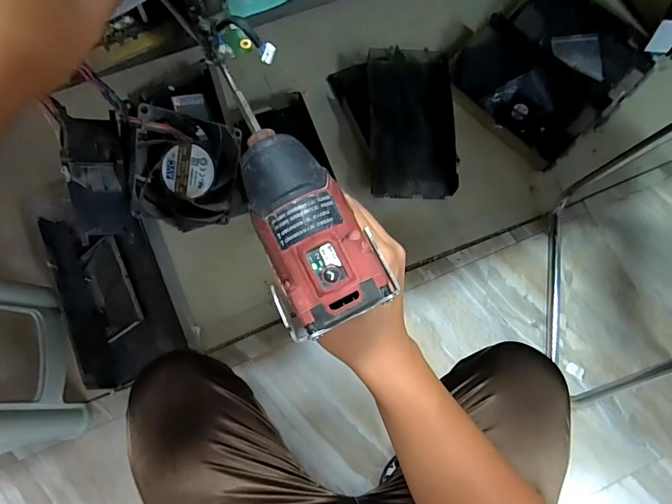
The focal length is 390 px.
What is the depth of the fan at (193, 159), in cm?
31.6
